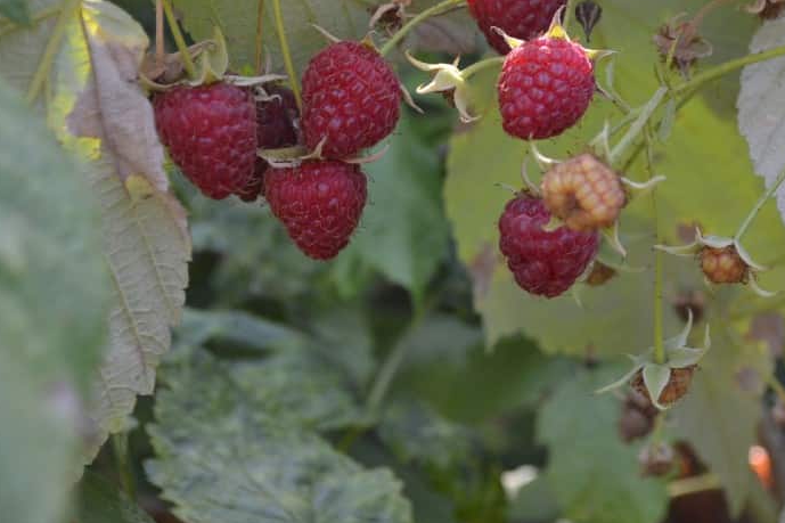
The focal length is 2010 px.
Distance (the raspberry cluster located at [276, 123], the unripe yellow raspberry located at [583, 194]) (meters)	0.067
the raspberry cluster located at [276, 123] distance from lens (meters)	0.394
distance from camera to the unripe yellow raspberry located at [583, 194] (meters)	0.368
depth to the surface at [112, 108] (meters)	0.373
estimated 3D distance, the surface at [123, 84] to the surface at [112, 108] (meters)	0.005
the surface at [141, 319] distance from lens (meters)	0.383
